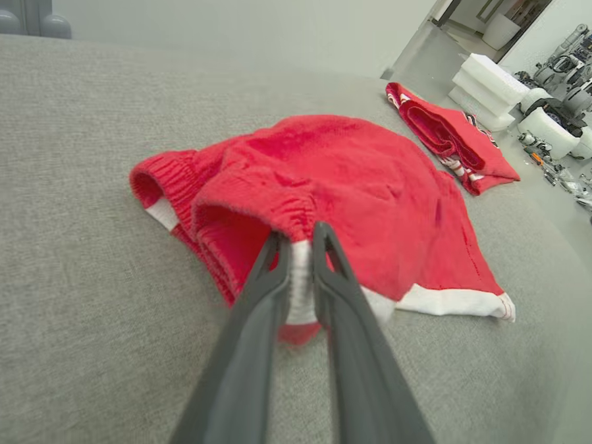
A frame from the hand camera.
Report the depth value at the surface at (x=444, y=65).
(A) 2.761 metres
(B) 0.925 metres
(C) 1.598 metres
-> A
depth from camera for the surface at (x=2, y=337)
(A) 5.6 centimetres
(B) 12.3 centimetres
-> B
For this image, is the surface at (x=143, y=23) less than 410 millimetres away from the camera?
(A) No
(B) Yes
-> A
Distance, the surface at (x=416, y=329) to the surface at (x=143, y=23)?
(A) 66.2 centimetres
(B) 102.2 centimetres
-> A
